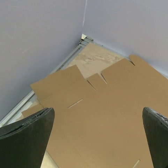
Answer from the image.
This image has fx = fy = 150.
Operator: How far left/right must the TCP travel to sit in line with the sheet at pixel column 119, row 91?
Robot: 0.061 m to the right.
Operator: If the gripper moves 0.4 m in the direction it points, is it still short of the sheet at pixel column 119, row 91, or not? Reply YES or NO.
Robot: NO.
